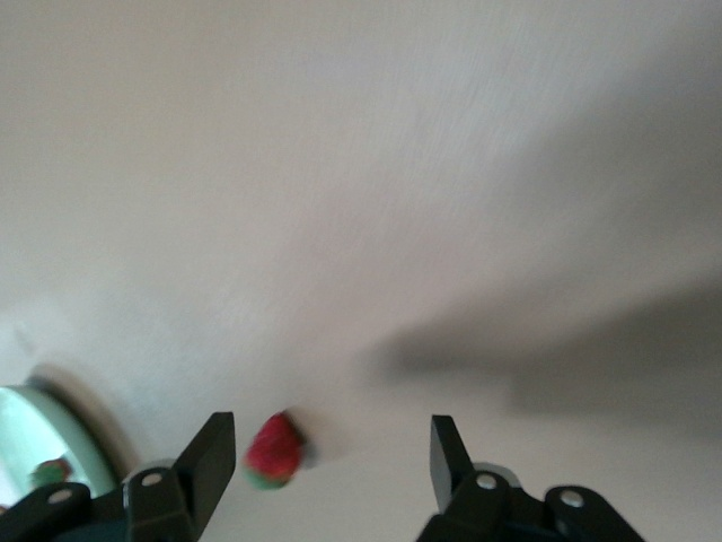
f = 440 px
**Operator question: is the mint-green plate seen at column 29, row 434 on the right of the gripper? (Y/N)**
N

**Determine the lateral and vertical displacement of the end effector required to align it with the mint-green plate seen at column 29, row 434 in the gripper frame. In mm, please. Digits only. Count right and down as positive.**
[-295, 116]

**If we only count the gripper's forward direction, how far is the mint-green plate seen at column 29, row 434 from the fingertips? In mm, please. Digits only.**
226

